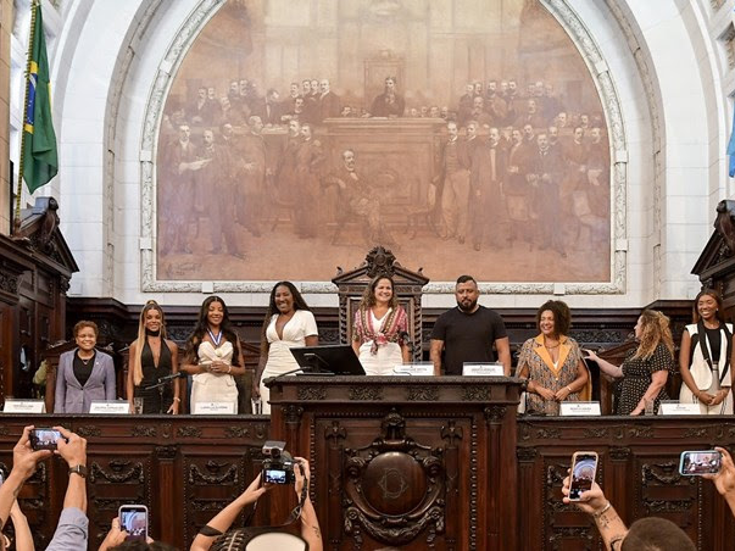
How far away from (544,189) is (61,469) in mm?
9283

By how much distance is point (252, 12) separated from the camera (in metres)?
17.2

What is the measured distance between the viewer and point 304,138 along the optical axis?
1686cm

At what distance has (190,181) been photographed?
666 inches

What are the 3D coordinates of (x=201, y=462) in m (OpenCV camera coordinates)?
(-1.19, 1.34, 9.18)

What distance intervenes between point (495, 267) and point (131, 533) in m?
11.6

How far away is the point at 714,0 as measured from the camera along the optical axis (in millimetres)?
15844

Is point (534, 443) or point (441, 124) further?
point (441, 124)

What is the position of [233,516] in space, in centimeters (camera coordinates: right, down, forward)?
(-55, 99, 524)

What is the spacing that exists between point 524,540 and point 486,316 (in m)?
2.01

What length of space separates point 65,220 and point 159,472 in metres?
7.73

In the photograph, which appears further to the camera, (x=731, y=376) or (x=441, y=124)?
(x=441, y=124)

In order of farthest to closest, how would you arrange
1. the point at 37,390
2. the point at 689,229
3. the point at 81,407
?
the point at 689,229 > the point at 37,390 > the point at 81,407

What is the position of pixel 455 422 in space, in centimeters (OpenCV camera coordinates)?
(56, 94, 815)

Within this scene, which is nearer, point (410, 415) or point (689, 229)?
point (410, 415)

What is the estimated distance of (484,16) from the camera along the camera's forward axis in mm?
17208

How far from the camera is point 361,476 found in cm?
813

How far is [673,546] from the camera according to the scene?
136 inches

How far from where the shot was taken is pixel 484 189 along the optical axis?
1682 centimetres

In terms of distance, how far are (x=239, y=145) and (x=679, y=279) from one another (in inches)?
235

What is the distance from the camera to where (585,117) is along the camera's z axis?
56.2ft

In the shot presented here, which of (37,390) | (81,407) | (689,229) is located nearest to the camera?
(81,407)

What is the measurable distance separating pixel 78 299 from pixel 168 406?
227 inches
